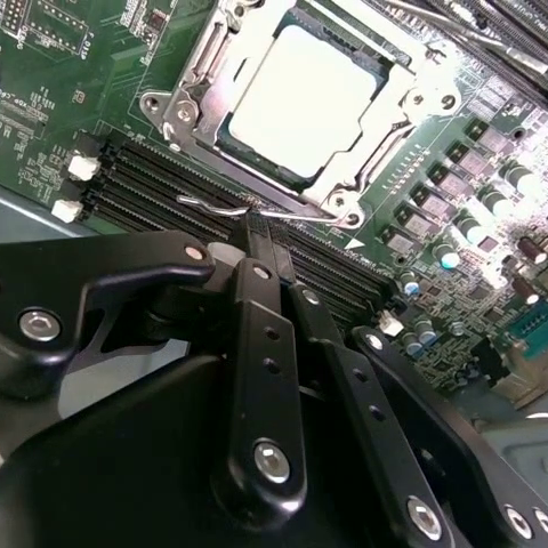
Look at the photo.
Can I get the width of the cpu, in cm?
4.4 cm.
How far off is the green motherboard from whoever took this picture, in cm?
16.5 cm.
Guess how far the cpu is from the lens. [cm]
15.9 cm.
